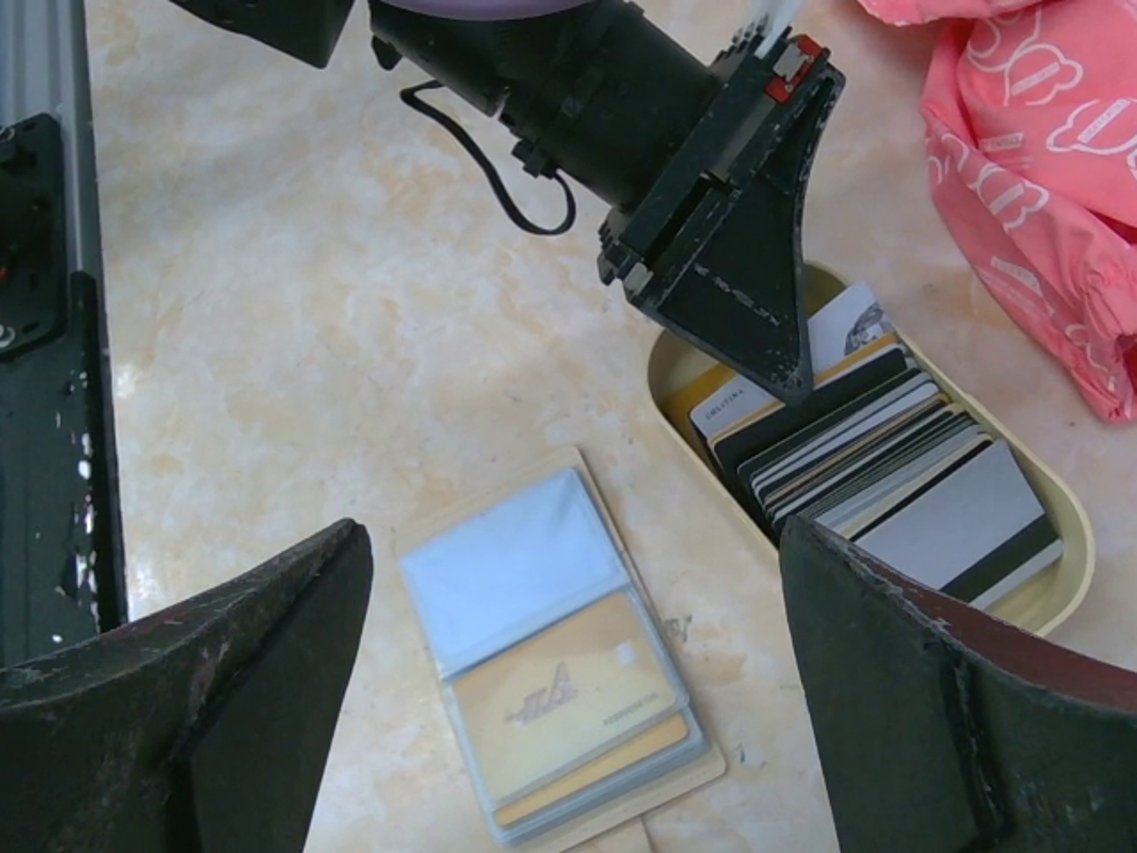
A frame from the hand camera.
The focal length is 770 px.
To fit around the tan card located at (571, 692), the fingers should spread 6cm.
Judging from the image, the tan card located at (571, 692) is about 9cm long.
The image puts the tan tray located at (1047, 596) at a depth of 29cm.
